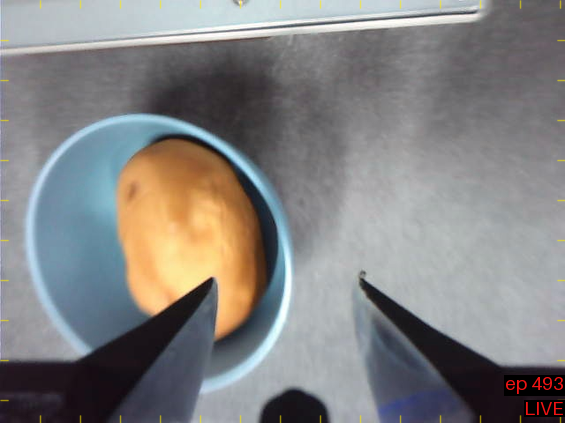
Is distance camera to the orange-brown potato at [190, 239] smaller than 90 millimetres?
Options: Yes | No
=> No
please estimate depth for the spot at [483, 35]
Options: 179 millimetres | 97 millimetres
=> 179 millimetres
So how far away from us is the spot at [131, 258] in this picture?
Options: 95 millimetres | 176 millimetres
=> 176 millimetres
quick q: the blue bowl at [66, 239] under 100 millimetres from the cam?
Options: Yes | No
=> No
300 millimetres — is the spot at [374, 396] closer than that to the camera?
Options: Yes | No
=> Yes
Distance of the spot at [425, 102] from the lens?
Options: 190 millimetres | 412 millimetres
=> 190 millimetres
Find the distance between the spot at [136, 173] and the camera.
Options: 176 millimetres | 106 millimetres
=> 176 millimetres
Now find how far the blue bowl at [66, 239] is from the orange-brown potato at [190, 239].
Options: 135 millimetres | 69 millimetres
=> 69 millimetres
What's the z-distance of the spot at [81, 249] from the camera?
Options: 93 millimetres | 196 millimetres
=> 196 millimetres
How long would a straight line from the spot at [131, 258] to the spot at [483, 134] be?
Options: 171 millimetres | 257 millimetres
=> 171 millimetres
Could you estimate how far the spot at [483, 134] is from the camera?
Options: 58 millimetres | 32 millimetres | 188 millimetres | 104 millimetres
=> 188 millimetres
